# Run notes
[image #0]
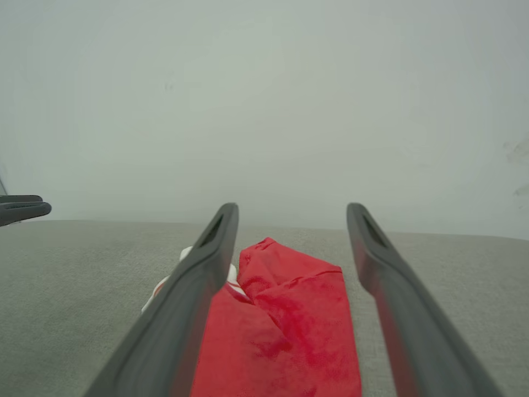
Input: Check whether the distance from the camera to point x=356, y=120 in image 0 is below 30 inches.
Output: yep
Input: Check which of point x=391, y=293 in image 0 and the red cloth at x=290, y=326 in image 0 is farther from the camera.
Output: the red cloth at x=290, y=326 in image 0
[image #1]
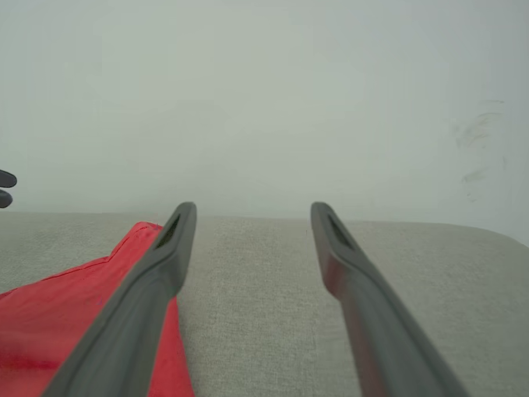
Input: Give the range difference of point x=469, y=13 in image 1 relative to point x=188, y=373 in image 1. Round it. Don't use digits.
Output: ten inches
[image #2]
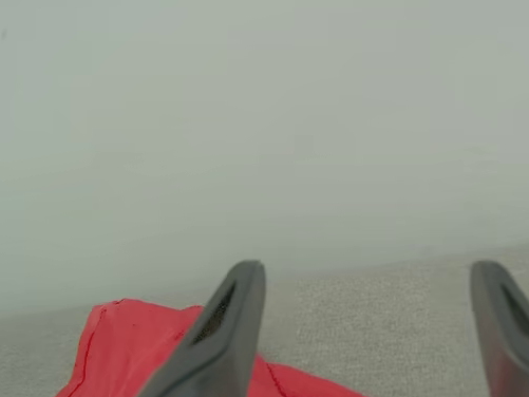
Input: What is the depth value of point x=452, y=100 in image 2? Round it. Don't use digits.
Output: twenty inches
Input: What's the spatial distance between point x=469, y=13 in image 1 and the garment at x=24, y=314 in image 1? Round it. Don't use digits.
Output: twenty-nine inches
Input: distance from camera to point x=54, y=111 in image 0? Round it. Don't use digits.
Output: twenty-eight inches
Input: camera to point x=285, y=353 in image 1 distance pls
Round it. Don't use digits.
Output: nine inches
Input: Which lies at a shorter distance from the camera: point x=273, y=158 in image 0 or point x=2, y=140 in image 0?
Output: point x=273, y=158 in image 0
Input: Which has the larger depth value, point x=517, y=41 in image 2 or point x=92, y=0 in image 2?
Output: point x=92, y=0 in image 2
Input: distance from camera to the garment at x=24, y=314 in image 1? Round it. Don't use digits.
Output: ten inches
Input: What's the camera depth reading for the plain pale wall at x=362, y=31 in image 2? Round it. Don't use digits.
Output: twenty inches
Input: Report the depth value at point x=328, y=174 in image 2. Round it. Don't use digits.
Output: twenty-three inches
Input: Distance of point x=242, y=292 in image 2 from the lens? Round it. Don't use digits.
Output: four inches
